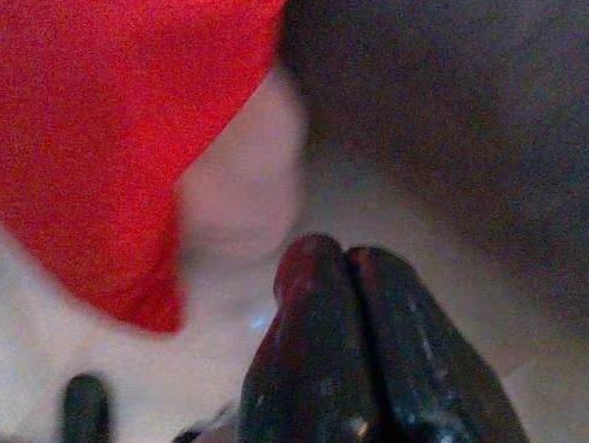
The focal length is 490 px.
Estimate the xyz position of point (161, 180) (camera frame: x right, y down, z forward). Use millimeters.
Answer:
(-85, -26, 305)

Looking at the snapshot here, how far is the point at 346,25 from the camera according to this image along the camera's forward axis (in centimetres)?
28.1

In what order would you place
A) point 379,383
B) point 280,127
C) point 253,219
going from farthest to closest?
point 253,219 → point 280,127 → point 379,383

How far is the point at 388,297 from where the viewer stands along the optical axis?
0.233 feet

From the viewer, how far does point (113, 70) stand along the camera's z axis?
0.25 metres

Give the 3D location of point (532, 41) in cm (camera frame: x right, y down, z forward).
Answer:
(11.7, -8.8, 24.4)

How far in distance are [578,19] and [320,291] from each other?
0.24 meters

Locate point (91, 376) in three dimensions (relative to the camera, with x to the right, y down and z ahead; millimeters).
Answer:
(-274, 209, 639)

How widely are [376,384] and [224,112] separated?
0.24m

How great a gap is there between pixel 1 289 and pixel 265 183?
18.92 inches

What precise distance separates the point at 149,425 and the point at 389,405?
2.173ft

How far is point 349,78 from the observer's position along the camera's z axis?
1.024 ft

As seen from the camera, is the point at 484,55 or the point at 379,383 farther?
the point at 484,55

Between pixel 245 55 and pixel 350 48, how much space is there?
0.234ft

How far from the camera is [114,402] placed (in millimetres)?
642

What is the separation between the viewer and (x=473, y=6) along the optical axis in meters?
0.25

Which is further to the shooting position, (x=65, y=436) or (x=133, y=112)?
(x=65, y=436)

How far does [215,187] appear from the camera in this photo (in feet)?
1.33

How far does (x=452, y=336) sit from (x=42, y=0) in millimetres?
258

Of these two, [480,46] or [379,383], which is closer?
[379,383]

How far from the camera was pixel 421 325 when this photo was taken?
6.6 centimetres

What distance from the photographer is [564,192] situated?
0.28 m

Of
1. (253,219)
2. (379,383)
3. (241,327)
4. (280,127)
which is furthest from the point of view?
(241,327)
